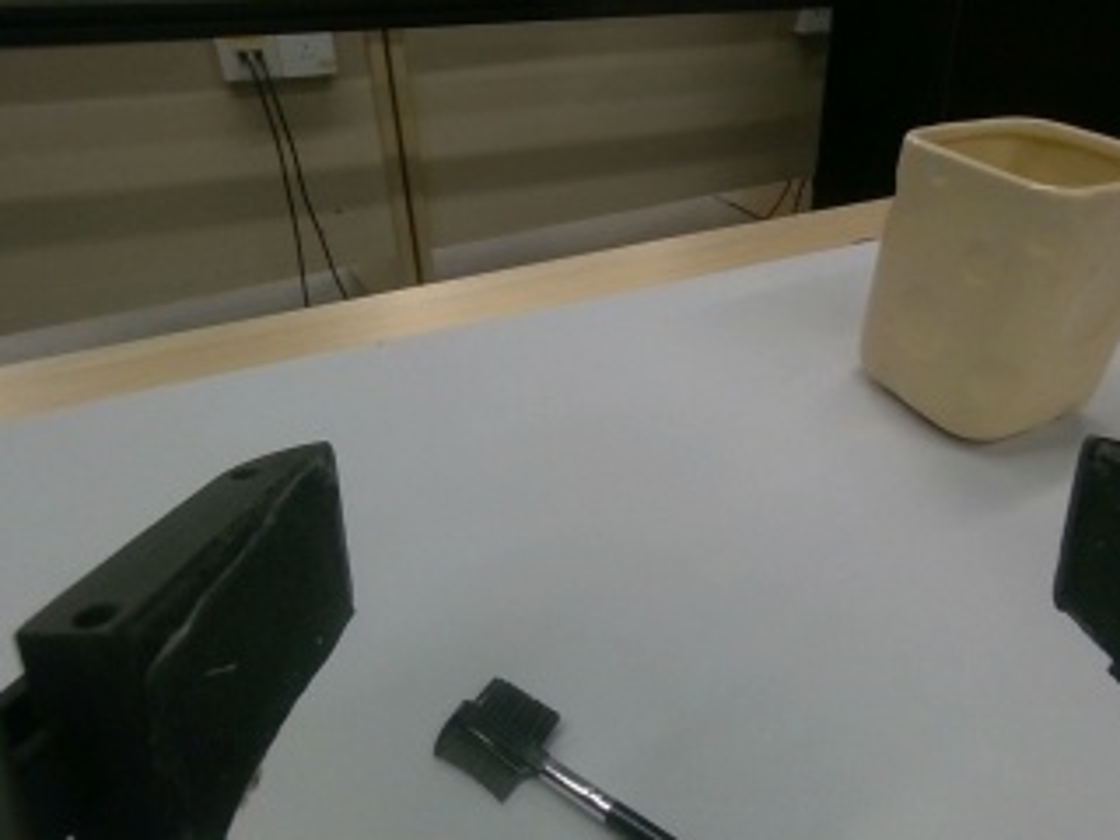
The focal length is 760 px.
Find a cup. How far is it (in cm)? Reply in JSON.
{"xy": [1037, 201], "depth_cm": 25.0}
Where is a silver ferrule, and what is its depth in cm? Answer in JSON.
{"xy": [558, 775], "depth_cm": 19.3}
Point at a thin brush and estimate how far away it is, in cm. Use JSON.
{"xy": [495, 733], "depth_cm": 19.8}
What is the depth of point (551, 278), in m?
0.482
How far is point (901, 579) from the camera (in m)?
0.252
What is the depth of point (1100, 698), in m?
0.216
